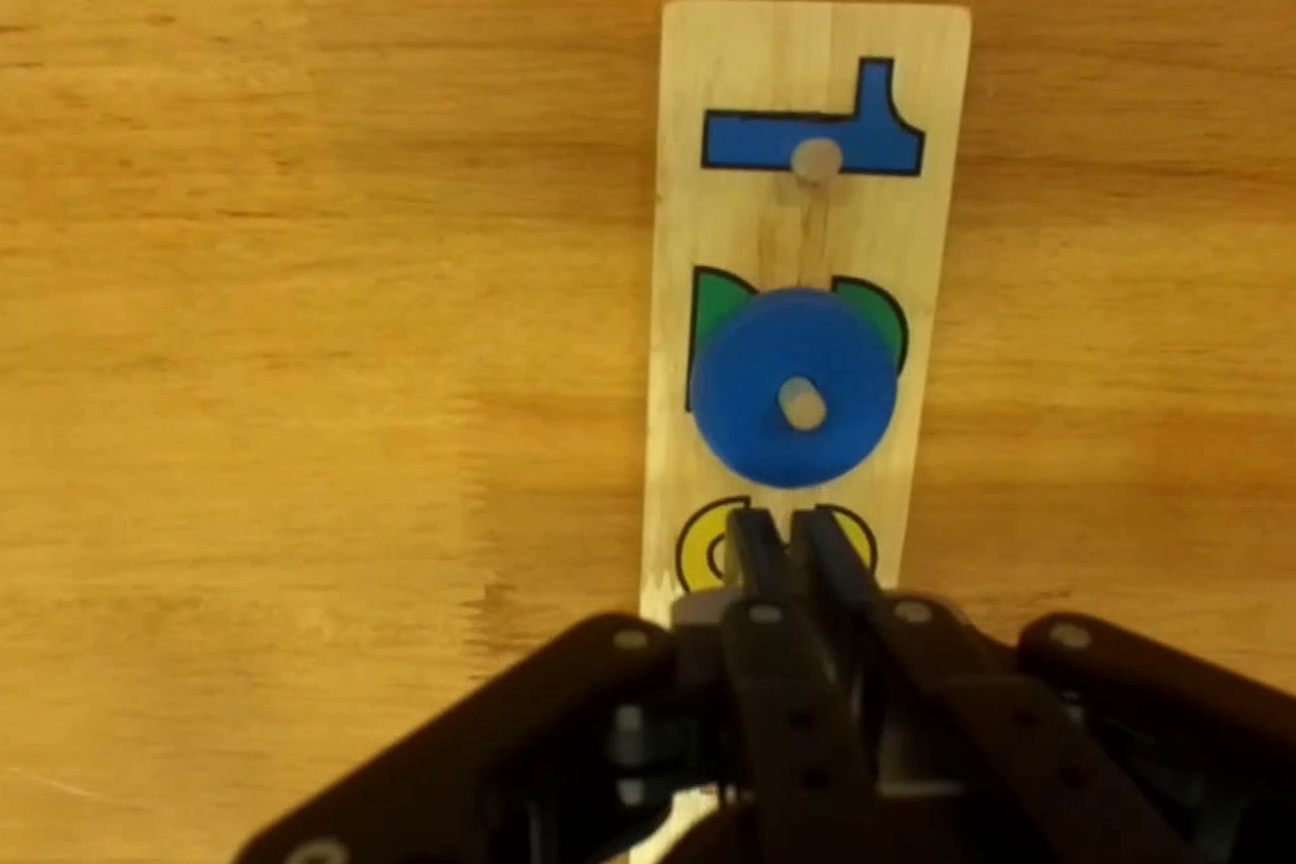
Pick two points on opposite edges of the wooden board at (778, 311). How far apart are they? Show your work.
Physical span ~ 5.7 cm
Opposite edges: (651, 306), (933, 318)
Span in pixels = sqrt((933 - 651)**2 + (318 - 306)**2) = 282 px
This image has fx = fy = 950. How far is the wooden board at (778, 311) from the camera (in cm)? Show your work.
Distance = focal length * physical span / span in pixels = 950 * 5.7 / 282 = 19.2 cm
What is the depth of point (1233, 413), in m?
0.197
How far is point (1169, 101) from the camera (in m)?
0.178
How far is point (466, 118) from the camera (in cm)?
18.2
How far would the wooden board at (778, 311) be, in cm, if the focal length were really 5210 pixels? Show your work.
Distance = focal length * physical span / span in pixels = 5210 * 5.7 / 282 = 105.3 cm
